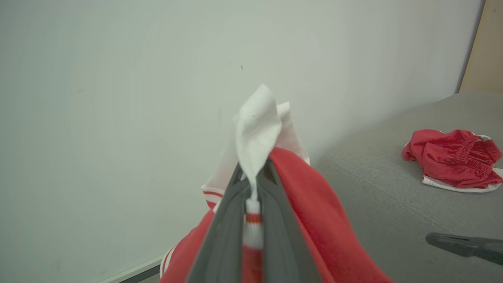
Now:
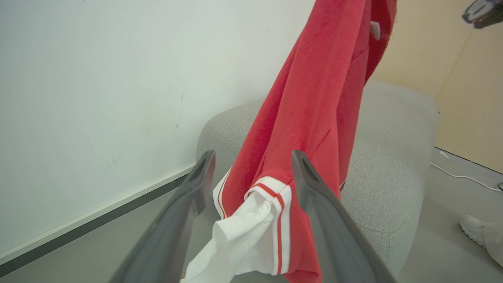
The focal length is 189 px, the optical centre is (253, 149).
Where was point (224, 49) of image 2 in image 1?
[335, 87]
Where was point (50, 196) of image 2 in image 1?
[201, 213]
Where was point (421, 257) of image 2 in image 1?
out of view
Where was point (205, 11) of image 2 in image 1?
[322, 59]
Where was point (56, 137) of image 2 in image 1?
[212, 169]
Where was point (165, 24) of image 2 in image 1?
[291, 76]
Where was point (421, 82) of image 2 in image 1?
out of view
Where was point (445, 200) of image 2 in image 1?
out of view
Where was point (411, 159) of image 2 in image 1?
out of view
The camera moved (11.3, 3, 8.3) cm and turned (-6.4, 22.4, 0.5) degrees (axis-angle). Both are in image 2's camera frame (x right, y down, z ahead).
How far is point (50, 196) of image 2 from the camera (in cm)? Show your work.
In image 1: (201, 213)
Lens distortion: too large to triangulate
Depth by eye ≈ 43.4 cm
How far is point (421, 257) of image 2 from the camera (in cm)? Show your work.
In image 1: out of view, so can't triangulate
Depth by eye ≈ 59.6 cm
